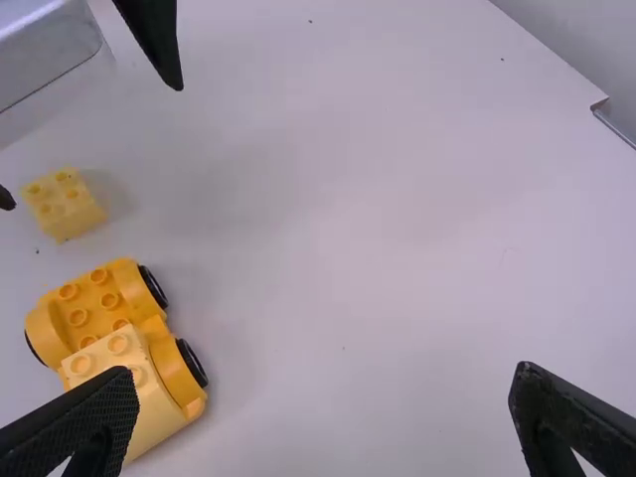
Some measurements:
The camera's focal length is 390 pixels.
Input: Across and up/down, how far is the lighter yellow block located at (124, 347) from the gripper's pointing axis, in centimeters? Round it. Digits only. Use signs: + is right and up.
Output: -8, -4
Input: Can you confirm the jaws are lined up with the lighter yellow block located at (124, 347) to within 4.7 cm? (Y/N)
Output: N
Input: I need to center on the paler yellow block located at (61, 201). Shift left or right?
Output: left
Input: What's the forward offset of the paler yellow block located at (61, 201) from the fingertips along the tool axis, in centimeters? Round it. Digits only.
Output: 14
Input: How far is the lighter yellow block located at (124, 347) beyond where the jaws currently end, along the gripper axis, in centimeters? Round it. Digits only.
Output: 6
